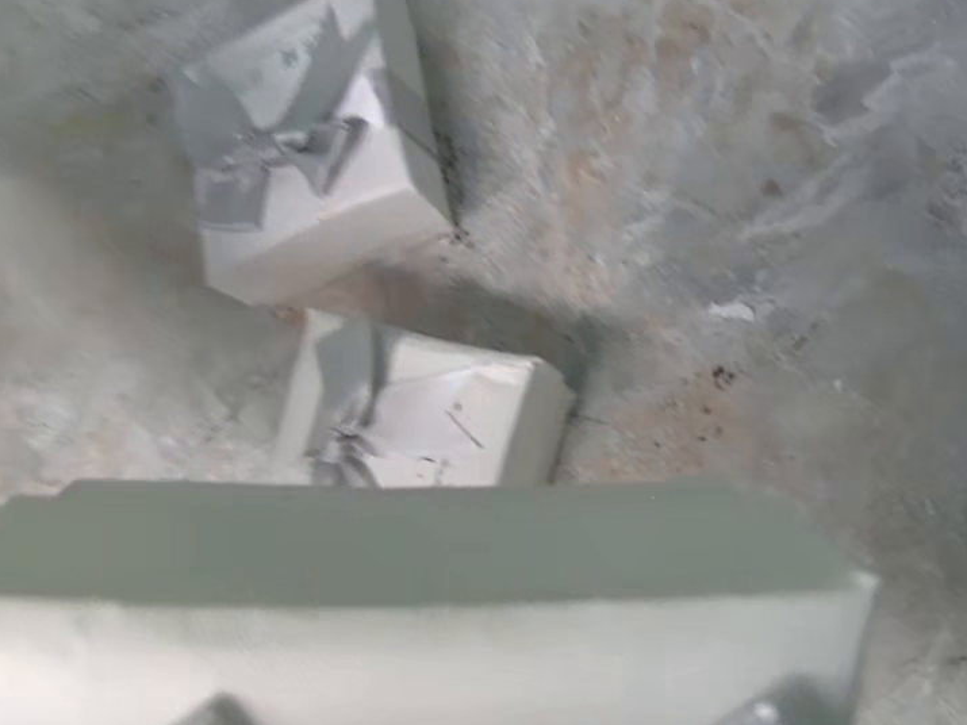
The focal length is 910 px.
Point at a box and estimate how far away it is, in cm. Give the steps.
Pixel: (303, 125)
Edge pixels: (190, 160), (426, 114)
Apparent size = sqrt((426 - 190)**2 + (160 - 114)**2) = 240 px
Physical size ~ 7.8 cm
Distance = focal length * physical size / apparent size = 910 * 7.8 / 240 = 29.6 cm
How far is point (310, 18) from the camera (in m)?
0.29
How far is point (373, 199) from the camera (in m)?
0.27
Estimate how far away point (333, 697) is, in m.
0.07
